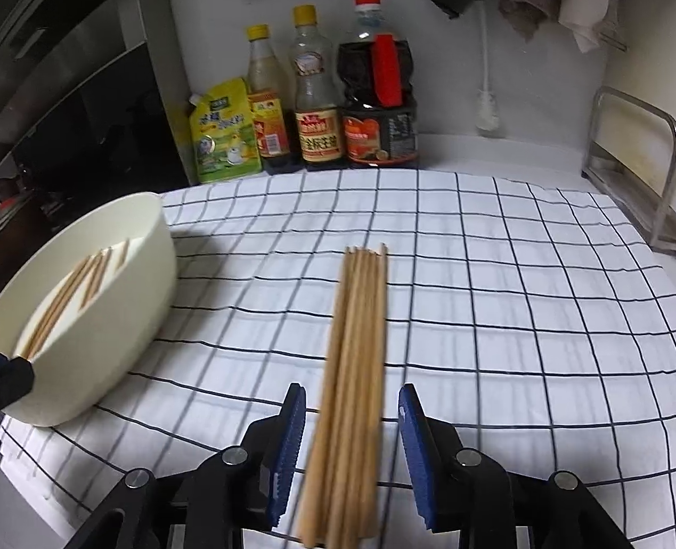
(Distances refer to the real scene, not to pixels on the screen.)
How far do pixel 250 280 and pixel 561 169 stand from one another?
49.9 centimetres

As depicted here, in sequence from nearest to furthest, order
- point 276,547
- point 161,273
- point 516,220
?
point 276,547
point 161,273
point 516,220

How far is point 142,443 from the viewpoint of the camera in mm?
171

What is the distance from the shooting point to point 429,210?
0.34 m

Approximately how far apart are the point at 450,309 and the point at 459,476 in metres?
0.18

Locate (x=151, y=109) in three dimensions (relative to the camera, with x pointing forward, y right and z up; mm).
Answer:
(436, -311, 288)

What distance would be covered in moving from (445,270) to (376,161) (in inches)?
8.22

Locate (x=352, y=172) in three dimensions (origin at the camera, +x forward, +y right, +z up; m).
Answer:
(0.398, 0.018, 0.129)

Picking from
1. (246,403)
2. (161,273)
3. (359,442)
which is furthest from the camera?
(161,273)

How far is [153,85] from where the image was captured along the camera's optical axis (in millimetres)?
406

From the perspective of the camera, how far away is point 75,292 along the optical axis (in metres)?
0.30

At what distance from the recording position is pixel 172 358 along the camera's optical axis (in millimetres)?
231

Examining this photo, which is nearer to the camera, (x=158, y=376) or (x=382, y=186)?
(x=158, y=376)

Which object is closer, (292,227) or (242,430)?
(242,430)

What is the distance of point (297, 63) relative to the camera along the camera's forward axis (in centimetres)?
37.1

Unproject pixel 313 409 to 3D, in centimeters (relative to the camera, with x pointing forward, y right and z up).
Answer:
(18.4, -1.5, -8.0)

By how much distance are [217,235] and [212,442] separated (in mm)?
260

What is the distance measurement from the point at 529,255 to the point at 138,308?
338mm

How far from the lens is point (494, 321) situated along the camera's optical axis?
0.22 meters

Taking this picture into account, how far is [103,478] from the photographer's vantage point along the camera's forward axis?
146 millimetres

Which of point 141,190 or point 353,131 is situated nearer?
point 353,131

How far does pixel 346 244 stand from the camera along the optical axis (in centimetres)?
31.4

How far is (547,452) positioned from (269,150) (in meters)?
0.49
